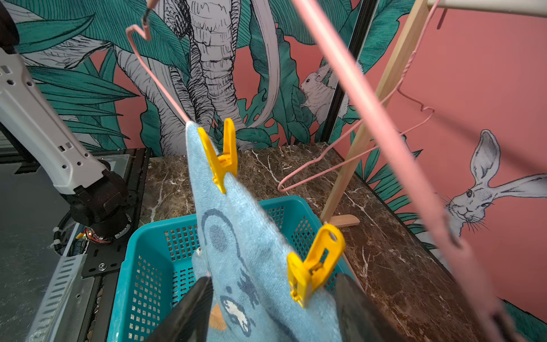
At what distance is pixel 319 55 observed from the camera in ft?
2.212

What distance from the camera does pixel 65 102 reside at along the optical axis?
0.523 meters

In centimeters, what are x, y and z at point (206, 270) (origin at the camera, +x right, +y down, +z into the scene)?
(-13.1, 17.8, 38.5)

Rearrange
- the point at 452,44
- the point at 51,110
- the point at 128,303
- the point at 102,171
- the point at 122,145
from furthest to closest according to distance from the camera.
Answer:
1. the point at 122,145
2. the point at 452,44
3. the point at 102,171
4. the point at 51,110
5. the point at 128,303

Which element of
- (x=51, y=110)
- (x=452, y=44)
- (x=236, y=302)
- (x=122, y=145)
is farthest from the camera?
(x=122, y=145)

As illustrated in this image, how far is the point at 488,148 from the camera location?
419mm

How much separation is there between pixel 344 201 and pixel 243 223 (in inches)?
21.83

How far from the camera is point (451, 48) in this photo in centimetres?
45.8

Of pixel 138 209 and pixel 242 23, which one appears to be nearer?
pixel 138 209

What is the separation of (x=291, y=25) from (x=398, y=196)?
60.4cm

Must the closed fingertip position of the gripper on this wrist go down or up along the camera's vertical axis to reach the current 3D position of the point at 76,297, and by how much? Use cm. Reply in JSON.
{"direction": "down", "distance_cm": 15.3}

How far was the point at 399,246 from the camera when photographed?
1.701 ft

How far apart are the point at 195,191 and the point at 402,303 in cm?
48.9

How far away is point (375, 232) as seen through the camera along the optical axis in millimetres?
542

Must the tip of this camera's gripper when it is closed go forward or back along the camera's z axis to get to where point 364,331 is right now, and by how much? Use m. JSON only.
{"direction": "back", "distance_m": 0.029}

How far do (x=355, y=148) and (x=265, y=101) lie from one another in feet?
1.437

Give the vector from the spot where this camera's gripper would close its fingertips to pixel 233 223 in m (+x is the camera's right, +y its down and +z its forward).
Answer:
(-0.030, -0.016, 0.053)

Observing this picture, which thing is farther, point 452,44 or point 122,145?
point 122,145

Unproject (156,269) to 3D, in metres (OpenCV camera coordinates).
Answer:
(-0.212, 0.162, 0.355)

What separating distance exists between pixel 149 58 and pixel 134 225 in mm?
414

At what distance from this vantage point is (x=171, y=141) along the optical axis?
684mm

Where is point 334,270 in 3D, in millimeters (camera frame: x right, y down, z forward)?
(117, 163, 353)

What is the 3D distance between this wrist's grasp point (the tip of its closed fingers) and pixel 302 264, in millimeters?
18

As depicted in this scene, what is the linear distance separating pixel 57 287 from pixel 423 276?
2.531 feet

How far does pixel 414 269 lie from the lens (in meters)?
0.476

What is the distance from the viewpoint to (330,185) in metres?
0.665

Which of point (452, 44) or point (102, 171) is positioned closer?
point (102, 171)
